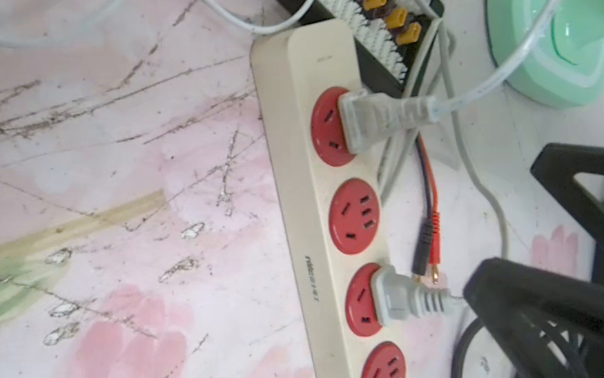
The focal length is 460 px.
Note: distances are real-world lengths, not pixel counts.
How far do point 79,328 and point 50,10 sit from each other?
12.2 cm

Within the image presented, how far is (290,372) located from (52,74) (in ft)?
0.636

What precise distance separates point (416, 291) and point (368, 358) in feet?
0.154

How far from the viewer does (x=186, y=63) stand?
210mm

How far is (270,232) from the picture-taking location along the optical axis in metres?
0.253

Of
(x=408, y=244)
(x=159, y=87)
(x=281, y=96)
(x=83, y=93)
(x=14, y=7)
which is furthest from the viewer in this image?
(x=408, y=244)

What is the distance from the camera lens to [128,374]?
20.0cm

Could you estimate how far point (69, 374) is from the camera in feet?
0.595

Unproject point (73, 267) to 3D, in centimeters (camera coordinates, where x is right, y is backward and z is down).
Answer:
(-9.5, -18.0, 3.1)

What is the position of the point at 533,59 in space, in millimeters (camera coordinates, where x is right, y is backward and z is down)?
(171, -393, -94)

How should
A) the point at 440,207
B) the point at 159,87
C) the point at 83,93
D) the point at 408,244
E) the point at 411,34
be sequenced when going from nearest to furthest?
the point at 83,93
the point at 159,87
the point at 411,34
the point at 408,244
the point at 440,207

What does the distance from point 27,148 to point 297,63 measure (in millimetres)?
124

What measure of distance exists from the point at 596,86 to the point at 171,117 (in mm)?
427

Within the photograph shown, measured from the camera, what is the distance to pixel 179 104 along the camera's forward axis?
209 mm

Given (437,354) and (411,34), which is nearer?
(411,34)

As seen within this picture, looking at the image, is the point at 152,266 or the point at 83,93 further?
the point at 152,266

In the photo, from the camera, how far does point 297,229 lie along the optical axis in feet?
0.826

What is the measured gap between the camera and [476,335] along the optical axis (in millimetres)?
408

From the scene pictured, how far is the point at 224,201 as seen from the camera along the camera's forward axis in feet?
0.754

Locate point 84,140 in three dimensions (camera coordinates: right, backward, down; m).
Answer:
(-0.091, -0.179, -0.019)

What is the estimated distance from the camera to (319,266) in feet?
0.818

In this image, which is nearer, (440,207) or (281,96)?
(281,96)
